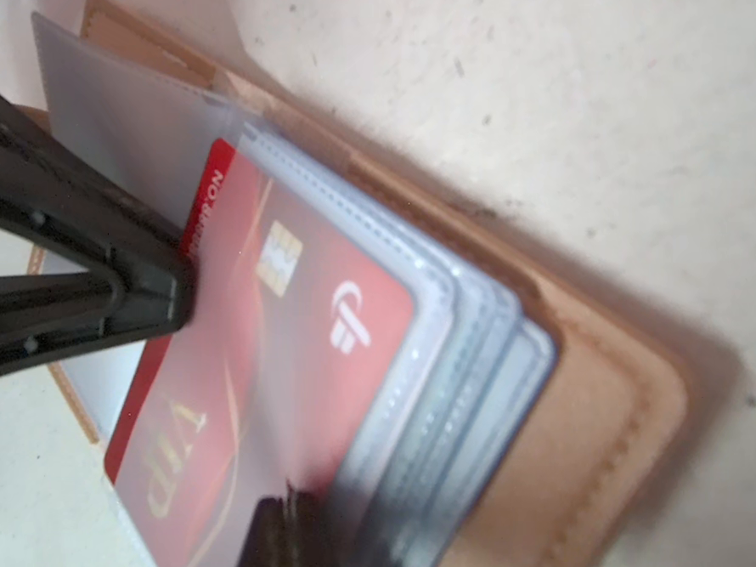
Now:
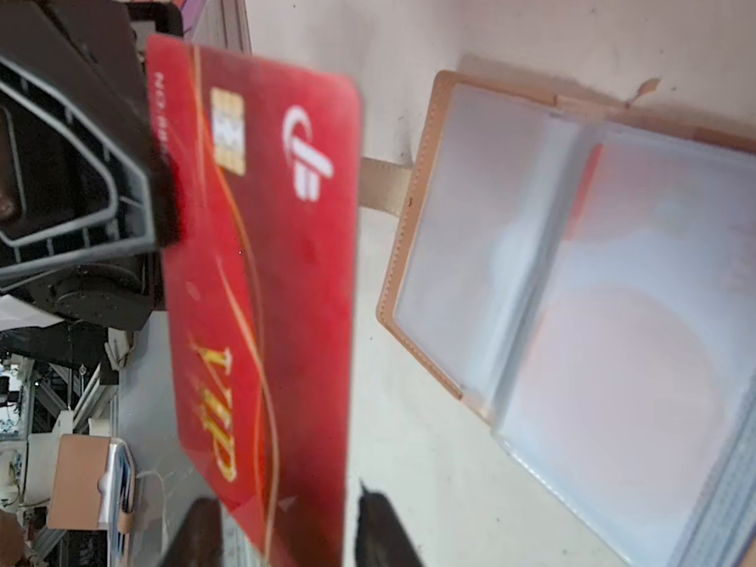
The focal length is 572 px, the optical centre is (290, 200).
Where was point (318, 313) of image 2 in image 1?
moved
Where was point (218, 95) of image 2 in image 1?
moved
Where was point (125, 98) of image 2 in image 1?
moved
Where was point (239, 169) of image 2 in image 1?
moved
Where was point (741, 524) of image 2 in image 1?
out of view
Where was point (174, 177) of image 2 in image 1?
moved
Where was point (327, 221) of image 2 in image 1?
moved
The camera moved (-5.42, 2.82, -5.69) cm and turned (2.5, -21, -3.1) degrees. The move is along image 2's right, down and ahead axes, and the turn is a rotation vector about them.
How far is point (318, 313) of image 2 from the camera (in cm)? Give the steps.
In image 1: it moved, so can't triangulate
Estimated depth: about 7.5 cm
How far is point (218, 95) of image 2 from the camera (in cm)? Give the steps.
In image 1: it moved, so can't triangulate
Estimated depth: about 8.3 cm
